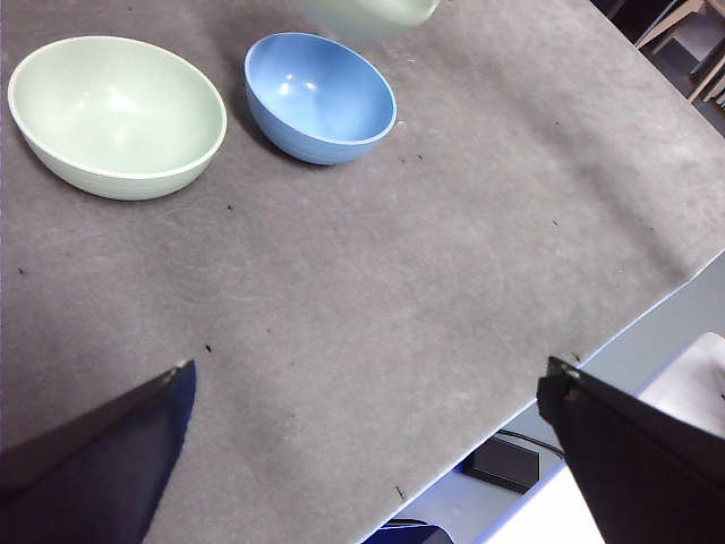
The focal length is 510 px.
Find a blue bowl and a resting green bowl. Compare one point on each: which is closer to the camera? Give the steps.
Blue bowl: pixel (318, 96), depth: about 50.0 cm
Resting green bowl: pixel (118, 113), depth: about 40.2 cm
Comparison: 40.2 < 50.0
Closer to the camera: resting green bowl
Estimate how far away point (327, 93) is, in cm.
50.0
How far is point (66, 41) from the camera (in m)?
0.366
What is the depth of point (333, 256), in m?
0.423
